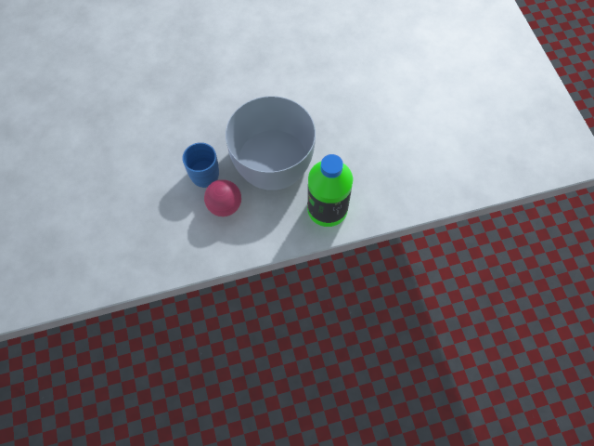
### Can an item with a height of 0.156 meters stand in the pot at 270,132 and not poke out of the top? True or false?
false

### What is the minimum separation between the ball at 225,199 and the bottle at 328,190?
0.101 meters

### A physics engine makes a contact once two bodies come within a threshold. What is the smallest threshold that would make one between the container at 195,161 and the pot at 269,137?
0.019 meters

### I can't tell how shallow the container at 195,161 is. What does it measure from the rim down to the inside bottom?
0.048 meters

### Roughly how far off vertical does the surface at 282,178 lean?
4°

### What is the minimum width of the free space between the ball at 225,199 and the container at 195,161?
0.013 meters

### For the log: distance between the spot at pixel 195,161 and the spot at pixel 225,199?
0.111 meters

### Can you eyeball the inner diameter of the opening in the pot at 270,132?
0.133 meters

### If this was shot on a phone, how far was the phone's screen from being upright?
66°

